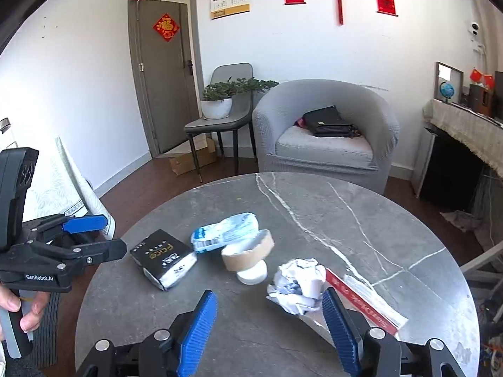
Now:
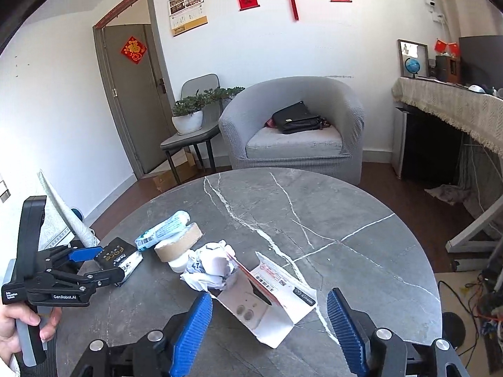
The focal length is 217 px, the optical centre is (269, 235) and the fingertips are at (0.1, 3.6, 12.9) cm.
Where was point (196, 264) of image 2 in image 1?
[289, 285]
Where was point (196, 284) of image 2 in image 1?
[291, 307]
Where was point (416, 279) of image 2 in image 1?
[462, 310]
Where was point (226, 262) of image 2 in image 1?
[321, 284]
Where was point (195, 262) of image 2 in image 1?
[290, 282]
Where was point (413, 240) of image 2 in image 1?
[459, 273]
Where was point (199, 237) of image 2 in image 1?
[272, 246]
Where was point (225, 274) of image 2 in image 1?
[318, 297]
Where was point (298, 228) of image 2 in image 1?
[370, 251]
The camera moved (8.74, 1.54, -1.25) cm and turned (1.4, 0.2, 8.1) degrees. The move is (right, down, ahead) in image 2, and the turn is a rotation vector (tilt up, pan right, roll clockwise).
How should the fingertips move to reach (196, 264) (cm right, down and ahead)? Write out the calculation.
Match in image 1: (289, 285)
Lens distortion: small
Without the rotation = (289, 285) rotated by (-1.4, -0.2, -8.1) degrees = (296, 287)
Parallax in x = 296 - 196 = 100 px
Pixels from centre = 296 - 269 = 27 px
Depth = (focal length × move right - pixels from centre × move ahead) / parallax = (217 × 8.74 - 27 × (-1.25)) / 100 = (1896.58 - (-33.75)) / 100 = 1930.33 / 100 = 19.3 cm
Right of the camera ≈ -6.8 cm
Down from the camera ≈ 2.8 cm
Offset = (right, down, depth) - fingertips = (-6.8, 2.8, 19.3) - (0.1, 3.6, 12.9) = (-6.9, -0.8, 6.4) cm
Between the fingers? no
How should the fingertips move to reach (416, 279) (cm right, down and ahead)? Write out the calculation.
Match in image 1: (462, 310)
Lens distortion: too large to triangulate
Depth by eye ≈ 16.6 cm
Right of the camera ≈ 13.8 cm
Down from the camera ≈ 4.2 cm
Offset = (right, down, depth) - fingertips = (13.8, 4.2, 16.6) - (0.1, 3.6, 12.9) = (13.7, 0.6, 3.7) cm
Between the fingers? no
